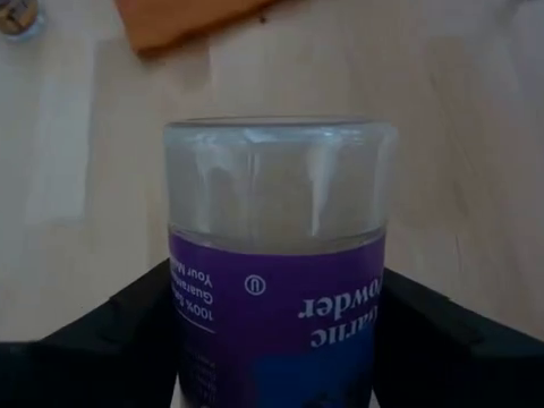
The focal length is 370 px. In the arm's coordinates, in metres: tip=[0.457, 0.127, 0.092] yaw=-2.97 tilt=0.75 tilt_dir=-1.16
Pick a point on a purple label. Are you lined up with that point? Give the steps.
Purple label: pixel (277, 311)
Where the gripper would land if lowered vertically: (266, 268)
Error right in the image ≈ 0.006 m
Error up in the image ≈ -0.015 m
Image right, in the arm's axes = (cos(yaw), sin(yaw)) = (cos(-2.97), sin(-2.97)) = (-0.985, -0.171)
Image up, in the arm's axes = (-sin(yaw), cos(yaw)) = (0.171, -0.985)
Move = error right * image right + error up * image up = 0.006 * (-0.985, -0.171) + (-0.015) * (0.171, -0.985) = (-0.008, 0.014) m
New position = tip + move = (0.457, 0.127) + (-0.008, 0.014) = (0.449, 0.141) m
Distance to move = sqrt((-0.008)^2 + 0.014^2) = 0.016 m
Lined up (within 0.02 m)? 0.016 < 0.02, so yes
